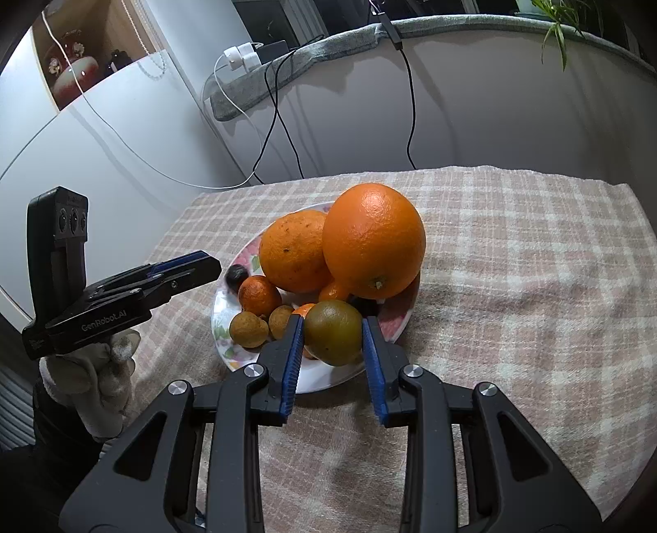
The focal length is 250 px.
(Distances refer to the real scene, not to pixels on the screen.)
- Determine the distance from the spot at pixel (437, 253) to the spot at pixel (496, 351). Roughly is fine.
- 99 mm
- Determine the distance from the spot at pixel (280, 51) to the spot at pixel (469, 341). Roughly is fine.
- 578 mm
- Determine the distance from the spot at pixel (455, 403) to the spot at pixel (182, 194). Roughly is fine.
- 633 mm
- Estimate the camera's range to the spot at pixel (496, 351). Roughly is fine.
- 133 mm
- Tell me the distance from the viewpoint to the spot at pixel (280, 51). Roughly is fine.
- 386 mm
